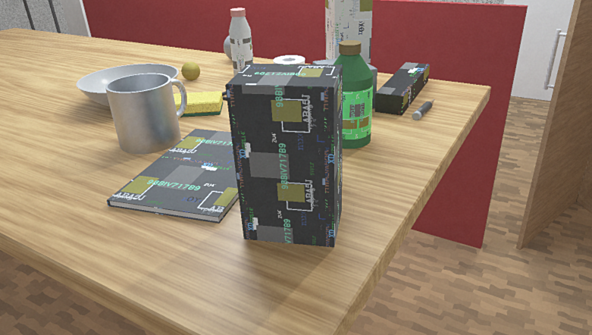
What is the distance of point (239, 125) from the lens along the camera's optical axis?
0.41 m

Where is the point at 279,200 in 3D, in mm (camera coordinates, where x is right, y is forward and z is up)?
(-16, 435, -32)

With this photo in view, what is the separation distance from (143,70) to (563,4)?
2.15 m

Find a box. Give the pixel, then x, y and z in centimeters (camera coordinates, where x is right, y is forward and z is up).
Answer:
(288,151), at (-0.7, 40.7, 1.5)

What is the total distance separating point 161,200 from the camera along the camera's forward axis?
525mm

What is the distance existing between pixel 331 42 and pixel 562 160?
2.879 feet

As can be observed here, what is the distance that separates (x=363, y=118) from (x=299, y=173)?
0.790 ft

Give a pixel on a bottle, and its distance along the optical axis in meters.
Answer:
(240,40), 0.931 meters

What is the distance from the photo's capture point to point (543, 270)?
126.5 cm

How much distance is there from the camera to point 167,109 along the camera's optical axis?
2.140ft

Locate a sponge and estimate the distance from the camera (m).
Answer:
[201, 104], 0.770 m

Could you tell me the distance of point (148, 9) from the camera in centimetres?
164.7

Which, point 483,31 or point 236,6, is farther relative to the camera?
point 236,6

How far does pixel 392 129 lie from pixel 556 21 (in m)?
2.04

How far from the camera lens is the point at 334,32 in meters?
0.81

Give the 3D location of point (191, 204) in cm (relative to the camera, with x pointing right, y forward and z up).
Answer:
(-12.0, 51.5, -4.2)

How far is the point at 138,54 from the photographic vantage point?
1.19 metres

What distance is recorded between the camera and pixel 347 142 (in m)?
0.64

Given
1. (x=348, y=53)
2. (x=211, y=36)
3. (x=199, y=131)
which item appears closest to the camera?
(x=348, y=53)

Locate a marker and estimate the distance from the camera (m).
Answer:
(422, 110), 0.730 m

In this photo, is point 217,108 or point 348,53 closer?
point 348,53
